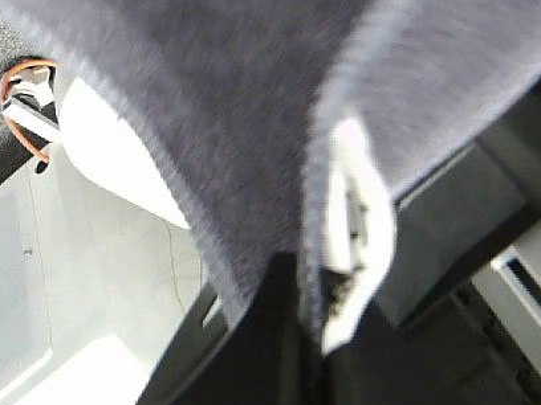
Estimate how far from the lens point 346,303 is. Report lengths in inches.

3.8 in

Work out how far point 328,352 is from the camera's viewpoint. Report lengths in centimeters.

8.7 cm

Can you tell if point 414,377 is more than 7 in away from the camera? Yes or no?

no

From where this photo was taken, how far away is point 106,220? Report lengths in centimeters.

81.4 cm

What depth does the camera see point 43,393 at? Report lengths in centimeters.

71.1 cm

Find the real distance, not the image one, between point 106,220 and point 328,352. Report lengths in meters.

0.755 m

